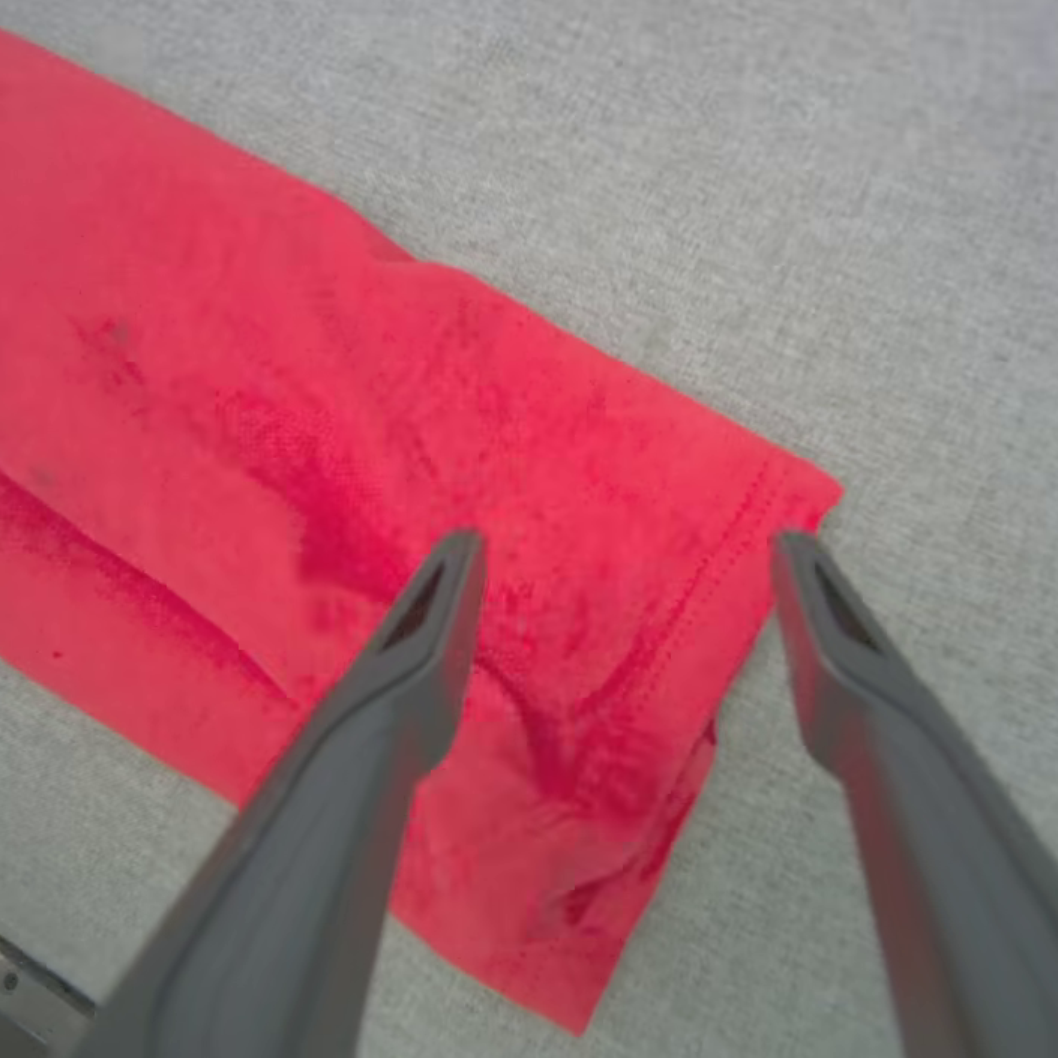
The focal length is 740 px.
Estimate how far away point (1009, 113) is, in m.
0.194
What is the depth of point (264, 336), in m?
0.172
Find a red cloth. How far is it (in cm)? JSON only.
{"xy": [65, 362], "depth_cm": 17.5}
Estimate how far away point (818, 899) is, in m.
0.153
